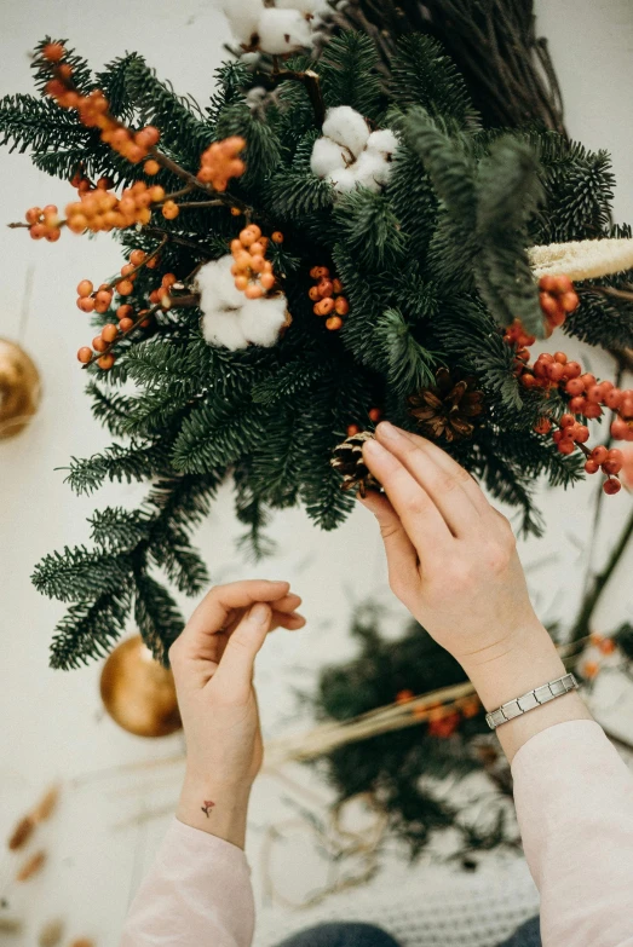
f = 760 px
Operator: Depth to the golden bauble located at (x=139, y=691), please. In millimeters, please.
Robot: Close to 574 millimetres.
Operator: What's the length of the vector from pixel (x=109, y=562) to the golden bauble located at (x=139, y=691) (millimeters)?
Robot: Estimated: 171 millimetres.
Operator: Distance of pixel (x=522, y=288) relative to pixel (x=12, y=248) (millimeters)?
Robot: Just about 463 millimetres.
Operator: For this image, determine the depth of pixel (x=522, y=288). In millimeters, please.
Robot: Looks like 296 millimetres.
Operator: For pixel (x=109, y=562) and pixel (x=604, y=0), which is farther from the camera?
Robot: Pixel (x=604, y=0) is more distant.
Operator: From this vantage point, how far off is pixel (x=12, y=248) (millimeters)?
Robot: Its depth is about 609 millimetres.
